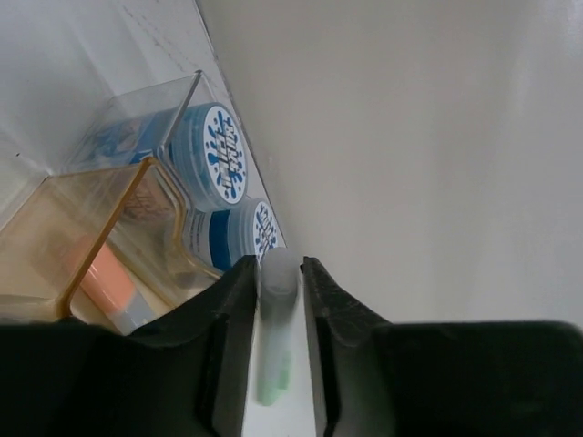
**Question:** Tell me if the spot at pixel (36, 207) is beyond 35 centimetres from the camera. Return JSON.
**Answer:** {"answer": false}

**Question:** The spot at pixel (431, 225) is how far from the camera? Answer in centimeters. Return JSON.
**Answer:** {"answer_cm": 51.0}

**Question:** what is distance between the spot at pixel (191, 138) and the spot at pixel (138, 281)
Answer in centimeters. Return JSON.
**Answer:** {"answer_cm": 11.1}

